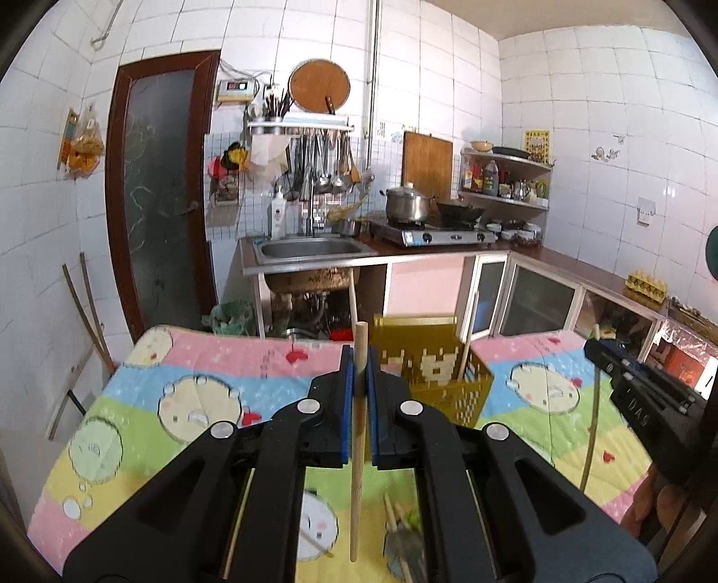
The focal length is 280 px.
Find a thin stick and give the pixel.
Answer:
(592,430)

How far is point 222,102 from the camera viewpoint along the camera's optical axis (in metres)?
1.098

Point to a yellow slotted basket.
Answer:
[442,385]

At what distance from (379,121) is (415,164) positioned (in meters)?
0.374

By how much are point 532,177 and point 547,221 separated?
14.19 inches

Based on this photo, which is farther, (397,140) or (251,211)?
(397,140)

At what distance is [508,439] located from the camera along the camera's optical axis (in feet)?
0.194

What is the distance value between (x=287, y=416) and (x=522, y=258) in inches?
68.06

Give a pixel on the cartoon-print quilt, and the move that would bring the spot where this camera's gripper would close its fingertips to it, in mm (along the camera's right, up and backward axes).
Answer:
[188,403], offset (-254, -142, -200)

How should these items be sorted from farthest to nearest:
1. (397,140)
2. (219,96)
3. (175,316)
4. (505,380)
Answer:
(397,140) > (175,316) > (219,96) > (505,380)

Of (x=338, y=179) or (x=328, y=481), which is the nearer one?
(x=328, y=481)

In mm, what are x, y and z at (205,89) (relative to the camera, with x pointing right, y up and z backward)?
(-815, 1044, -1025)

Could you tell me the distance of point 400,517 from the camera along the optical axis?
0.707 ft

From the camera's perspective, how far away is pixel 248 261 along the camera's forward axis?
101.8cm

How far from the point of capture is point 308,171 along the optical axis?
1.366 metres

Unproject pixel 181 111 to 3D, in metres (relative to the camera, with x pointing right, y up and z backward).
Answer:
(-0.940, 0.921, -1.028)

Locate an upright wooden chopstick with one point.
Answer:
(357, 471)

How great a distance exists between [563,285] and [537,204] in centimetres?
76.8

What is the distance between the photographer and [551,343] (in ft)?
1.700

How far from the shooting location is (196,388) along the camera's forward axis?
365mm

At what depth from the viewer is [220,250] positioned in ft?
4.556
